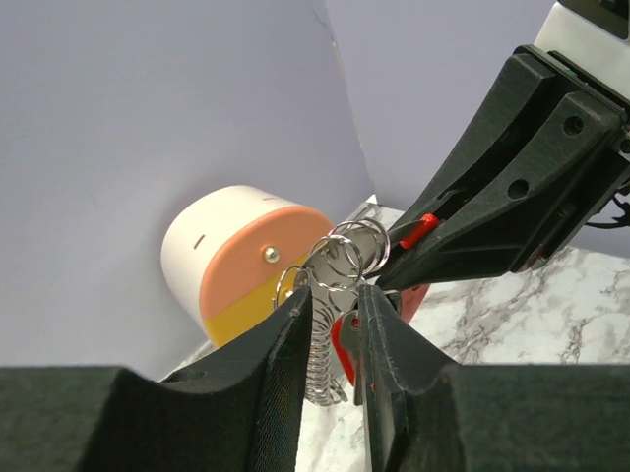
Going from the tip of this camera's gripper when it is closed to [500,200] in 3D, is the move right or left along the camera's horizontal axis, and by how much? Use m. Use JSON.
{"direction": "right", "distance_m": 0.074}

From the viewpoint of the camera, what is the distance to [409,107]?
81.4 centimetres

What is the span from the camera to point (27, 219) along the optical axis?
1.817ft

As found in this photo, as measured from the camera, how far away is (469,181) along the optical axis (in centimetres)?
19.8

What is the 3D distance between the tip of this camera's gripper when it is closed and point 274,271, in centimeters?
43.2

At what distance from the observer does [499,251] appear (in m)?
0.216

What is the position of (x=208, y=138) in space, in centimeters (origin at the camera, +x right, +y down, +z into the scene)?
(-16.7, -15.5, 69.6)

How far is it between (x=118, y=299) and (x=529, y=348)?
59.5cm

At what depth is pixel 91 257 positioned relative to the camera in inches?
24.26

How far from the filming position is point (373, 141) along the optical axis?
3.052 feet

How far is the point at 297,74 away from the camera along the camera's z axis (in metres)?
0.793

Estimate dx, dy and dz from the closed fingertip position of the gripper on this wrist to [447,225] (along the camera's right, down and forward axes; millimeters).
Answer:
(54, -25, 43)

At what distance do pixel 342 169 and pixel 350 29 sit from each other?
0.277m

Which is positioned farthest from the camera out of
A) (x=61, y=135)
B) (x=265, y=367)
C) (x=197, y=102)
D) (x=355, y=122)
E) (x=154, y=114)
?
(x=355, y=122)

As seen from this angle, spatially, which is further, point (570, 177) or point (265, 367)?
point (570, 177)

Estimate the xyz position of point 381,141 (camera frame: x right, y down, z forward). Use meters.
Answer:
(0.145, -0.205, 0.915)

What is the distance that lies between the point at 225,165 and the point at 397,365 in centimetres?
68.8

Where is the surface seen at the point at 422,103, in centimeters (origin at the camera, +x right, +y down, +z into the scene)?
(20.5, -25.0, 79.1)

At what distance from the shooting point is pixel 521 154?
177mm

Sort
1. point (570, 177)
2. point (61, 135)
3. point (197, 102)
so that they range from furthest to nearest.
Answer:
1. point (197, 102)
2. point (61, 135)
3. point (570, 177)

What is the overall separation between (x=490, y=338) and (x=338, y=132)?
1.715ft

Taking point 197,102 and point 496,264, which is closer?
point 496,264

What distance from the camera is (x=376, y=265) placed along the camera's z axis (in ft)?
0.622

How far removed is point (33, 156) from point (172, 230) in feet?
0.615

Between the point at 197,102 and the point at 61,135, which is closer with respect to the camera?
the point at 61,135

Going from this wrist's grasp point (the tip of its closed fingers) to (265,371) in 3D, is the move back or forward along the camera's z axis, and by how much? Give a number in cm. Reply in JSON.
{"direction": "back", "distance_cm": 7.2}

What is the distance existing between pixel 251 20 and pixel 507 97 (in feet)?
2.047
